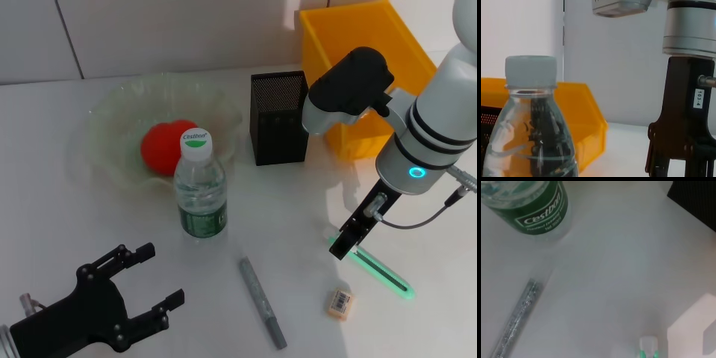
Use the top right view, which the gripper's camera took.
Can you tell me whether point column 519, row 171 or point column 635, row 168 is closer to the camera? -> point column 519, row 171
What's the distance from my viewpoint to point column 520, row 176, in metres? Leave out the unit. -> 0.231
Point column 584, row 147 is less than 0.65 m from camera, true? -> yes
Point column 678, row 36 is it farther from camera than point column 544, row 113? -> yes
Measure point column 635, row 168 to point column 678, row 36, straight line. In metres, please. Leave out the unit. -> 0.282
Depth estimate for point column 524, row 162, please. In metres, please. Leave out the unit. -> 0.231
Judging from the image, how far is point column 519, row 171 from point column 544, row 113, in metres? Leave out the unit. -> 0.036
